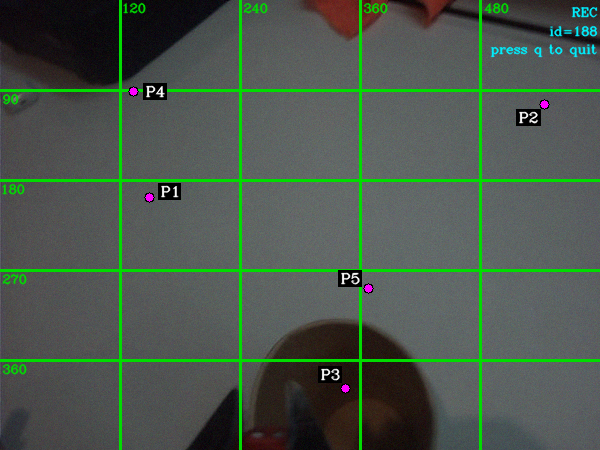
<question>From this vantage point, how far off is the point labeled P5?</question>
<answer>30.2 centimetres</answer>
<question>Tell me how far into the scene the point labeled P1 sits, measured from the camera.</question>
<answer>41.9 centimetres</answer>
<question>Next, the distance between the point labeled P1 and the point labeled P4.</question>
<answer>20.5 centimetres</answer>
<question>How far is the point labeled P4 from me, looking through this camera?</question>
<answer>54.9 centimetres</answer>
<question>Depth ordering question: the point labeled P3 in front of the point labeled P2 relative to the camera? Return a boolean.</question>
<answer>true</answer>
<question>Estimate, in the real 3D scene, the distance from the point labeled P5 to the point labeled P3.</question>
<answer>8.0 centimetres</answer>
